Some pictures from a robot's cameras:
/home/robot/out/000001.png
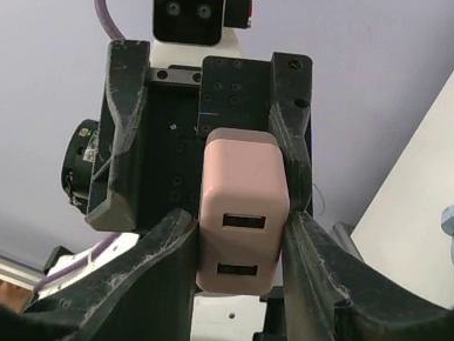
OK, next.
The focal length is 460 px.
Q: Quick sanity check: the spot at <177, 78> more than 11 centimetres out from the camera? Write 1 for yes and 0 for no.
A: 1
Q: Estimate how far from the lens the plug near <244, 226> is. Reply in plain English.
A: Maybe 13.4 centimetres.
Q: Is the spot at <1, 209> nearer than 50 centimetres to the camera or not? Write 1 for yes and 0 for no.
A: 0
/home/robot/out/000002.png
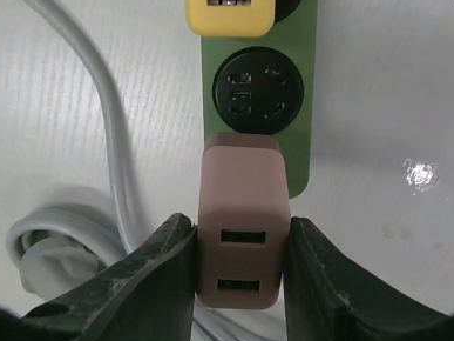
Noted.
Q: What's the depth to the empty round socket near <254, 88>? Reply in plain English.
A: It's about 18.5 centimetres away.
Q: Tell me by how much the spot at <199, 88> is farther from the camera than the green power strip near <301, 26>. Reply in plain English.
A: 3.9 centimetres behind.
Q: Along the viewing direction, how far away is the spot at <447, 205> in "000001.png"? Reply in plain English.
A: Maybe 52.1 centimetres.
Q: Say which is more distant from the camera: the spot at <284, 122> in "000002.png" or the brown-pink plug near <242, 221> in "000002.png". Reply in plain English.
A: The spot at <284, 122> in "000002.png".
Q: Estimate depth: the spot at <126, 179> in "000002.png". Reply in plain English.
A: Somewhere near 23.7 centimetres.
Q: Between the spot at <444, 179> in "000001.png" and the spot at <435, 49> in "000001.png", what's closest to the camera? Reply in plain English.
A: The nearer one is the spot at <444, 179> in "000001.png".
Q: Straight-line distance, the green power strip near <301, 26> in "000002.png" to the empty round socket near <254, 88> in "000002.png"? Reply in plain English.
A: About 3.0 centimetres.
